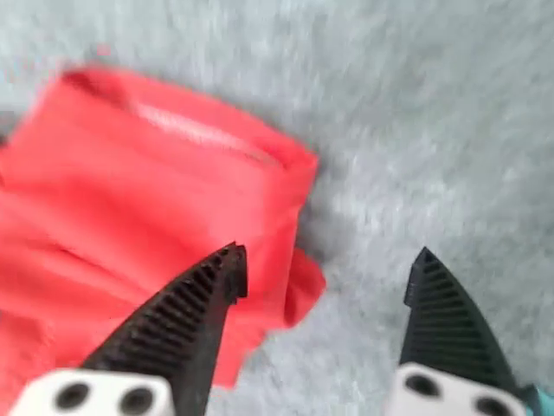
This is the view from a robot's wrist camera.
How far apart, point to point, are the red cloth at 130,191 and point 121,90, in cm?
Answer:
Estimated: 4.0 centimetres.
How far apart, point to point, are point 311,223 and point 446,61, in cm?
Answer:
Estimated: 7.7 centimetres.
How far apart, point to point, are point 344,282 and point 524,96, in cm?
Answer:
Estimated: 9.9 centimetres.
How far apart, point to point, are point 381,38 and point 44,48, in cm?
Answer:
Estimated: 12.2 centimetres.
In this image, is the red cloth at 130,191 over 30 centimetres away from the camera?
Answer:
No
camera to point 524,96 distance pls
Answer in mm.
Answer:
The depth is 142 millimetres.
